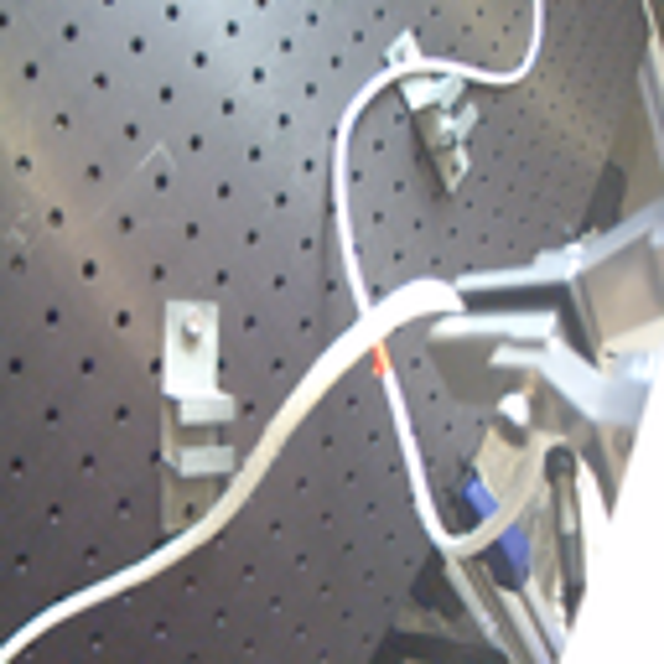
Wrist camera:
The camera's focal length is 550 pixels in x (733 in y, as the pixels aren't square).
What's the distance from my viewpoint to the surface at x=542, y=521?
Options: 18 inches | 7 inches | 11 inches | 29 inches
29 inches
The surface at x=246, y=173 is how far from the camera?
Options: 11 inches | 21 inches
11 inches
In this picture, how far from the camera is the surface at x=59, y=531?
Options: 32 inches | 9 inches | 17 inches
9 inches
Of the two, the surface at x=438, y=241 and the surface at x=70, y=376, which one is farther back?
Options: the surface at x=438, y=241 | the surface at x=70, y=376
the surface at x=438, y=241
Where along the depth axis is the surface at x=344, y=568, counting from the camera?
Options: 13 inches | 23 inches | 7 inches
13 inches
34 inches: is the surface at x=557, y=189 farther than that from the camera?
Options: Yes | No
No
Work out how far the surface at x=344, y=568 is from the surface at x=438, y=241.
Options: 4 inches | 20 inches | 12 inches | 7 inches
7 inches
